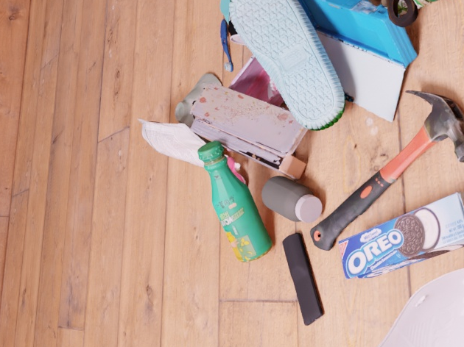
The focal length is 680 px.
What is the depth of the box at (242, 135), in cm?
115.6
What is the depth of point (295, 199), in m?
1.065
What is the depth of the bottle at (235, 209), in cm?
114.8
